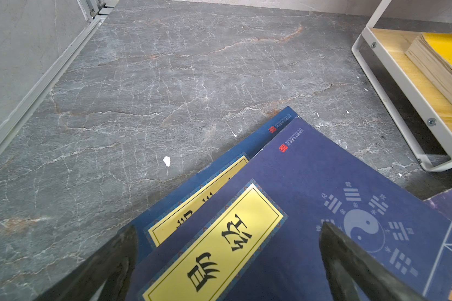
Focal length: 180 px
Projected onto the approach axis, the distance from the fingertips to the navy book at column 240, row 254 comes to 0.01 meters.
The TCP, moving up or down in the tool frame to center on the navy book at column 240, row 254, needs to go 0.03 meters down.
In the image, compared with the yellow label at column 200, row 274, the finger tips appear higher.
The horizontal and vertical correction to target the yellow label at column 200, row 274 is 0.02 meters left and 0.03 meters down.
